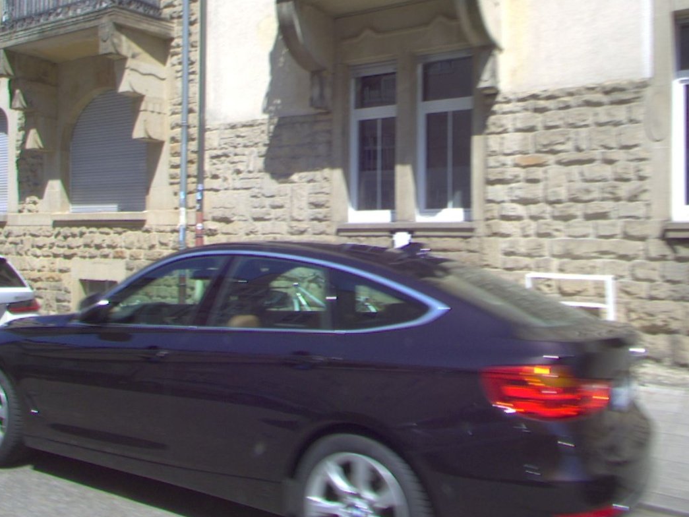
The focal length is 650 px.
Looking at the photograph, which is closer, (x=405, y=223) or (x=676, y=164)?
(x=676, y=164)

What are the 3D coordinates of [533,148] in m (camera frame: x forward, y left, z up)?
(7.11, -2.10, 1.18)

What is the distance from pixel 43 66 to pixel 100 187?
228 cm

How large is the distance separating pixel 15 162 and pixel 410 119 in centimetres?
829

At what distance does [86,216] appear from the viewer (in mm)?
10996

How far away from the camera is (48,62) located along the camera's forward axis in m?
11.3

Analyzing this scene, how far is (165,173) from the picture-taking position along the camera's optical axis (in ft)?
33.4

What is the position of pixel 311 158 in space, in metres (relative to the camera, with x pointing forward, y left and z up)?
(8.70, 0.45, 1.30)

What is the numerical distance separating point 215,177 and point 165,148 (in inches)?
46.0

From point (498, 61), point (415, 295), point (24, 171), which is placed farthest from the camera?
point (24, 171)

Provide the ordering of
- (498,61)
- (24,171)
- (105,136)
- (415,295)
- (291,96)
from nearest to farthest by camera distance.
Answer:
(415,295) < (498,61) < (291,96) < (105,136) < (24,171)

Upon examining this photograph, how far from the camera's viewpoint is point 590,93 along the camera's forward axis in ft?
22.3

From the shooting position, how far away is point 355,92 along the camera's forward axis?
8.58 metres

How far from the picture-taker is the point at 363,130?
8.95m

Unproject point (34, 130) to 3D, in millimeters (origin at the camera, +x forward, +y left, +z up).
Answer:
(11271, 5405, 2163)

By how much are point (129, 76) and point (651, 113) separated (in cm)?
711

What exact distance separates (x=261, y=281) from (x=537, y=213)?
14.1 feet

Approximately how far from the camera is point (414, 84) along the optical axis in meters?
7.99

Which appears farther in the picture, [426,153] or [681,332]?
[426,153]

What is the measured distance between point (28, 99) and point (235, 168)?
14.3ft

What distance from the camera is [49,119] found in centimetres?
1136

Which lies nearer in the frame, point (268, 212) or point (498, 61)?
point (498, 61)

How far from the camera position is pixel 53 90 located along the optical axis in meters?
11.4
